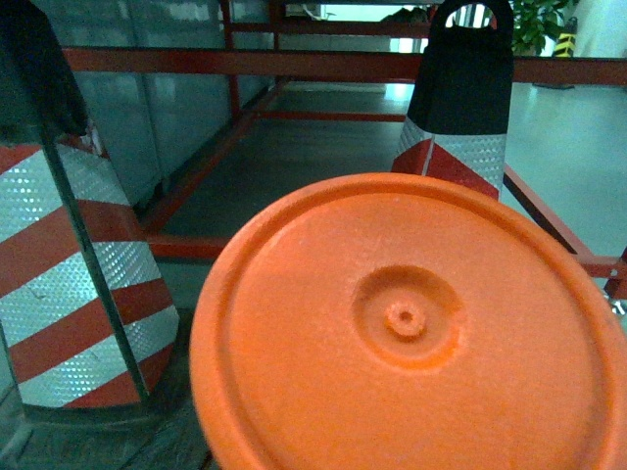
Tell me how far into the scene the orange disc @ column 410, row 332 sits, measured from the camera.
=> That's 123 millimetres.
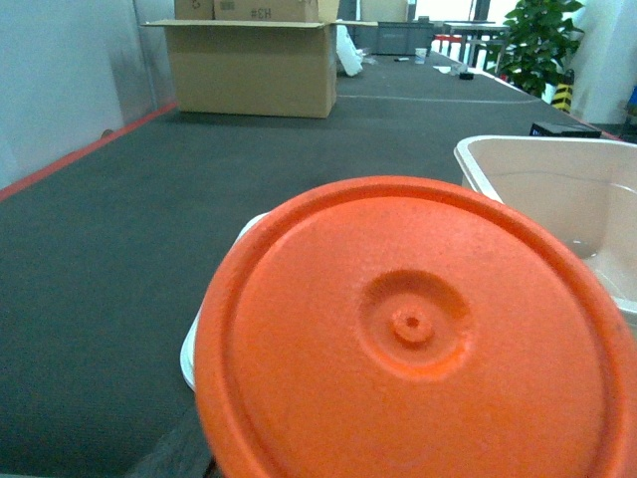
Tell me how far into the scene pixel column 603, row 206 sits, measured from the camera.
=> That's 497 millimetres.
